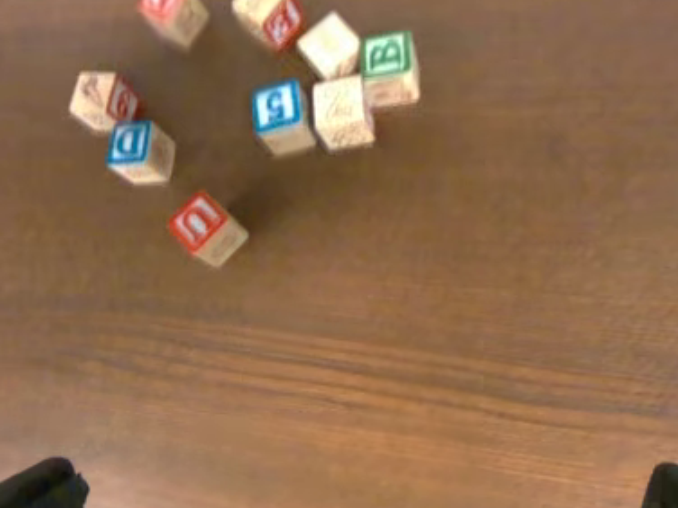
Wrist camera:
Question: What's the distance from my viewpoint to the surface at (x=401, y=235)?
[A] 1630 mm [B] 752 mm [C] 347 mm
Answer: [C] 347 mm

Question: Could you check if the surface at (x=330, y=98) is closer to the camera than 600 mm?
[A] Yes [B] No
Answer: [A] Yes

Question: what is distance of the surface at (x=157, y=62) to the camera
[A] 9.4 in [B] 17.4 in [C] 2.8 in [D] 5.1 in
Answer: [B] 17.4 in

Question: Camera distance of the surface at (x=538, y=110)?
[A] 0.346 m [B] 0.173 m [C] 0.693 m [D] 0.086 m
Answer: [A] 0.346 m

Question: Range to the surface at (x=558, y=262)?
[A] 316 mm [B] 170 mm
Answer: [A] 316 mm

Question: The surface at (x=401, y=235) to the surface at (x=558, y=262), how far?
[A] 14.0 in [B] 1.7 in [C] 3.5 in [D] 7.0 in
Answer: [C] 3.5 in

